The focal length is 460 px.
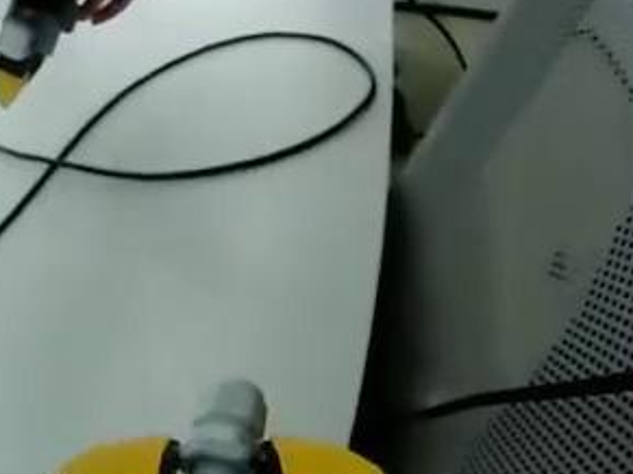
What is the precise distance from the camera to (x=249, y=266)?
0.284 metres

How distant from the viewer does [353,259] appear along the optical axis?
0.939ft

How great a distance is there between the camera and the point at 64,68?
0.479 metres

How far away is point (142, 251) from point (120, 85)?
0.239m

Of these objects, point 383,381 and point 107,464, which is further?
point 383,381

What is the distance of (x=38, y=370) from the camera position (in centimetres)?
23.3

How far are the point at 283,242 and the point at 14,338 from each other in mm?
190

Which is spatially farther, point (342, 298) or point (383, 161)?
point (383, 161)

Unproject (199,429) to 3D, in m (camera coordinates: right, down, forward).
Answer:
(-0.030, 0.052, 0.112)

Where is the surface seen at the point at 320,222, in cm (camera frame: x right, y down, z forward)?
(0.3, -0.9, 30.5)

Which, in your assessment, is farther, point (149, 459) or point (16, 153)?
point (16, 153)

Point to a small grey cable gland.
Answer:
(227,435)

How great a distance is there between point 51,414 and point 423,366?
0.694 ft

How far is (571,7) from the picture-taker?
7.06 inches

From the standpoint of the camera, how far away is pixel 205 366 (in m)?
0.241

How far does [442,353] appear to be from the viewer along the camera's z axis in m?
0.238

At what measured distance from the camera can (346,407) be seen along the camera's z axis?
0.740ft

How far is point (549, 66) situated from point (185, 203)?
9.96 inches
